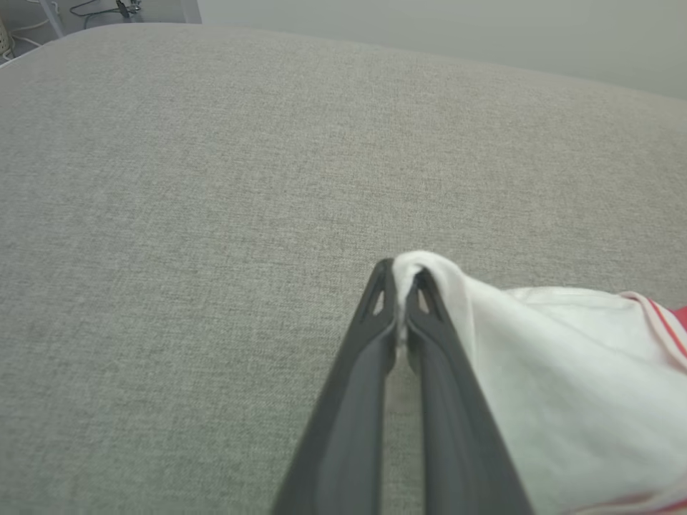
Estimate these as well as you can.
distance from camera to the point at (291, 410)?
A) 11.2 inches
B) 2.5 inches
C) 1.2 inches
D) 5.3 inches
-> D
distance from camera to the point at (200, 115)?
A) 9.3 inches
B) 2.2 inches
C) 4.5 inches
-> A
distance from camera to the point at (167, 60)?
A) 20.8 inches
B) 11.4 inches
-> B
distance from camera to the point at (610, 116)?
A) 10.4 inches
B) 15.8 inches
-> A
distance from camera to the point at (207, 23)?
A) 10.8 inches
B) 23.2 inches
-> B
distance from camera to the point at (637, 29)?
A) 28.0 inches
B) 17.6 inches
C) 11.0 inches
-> B
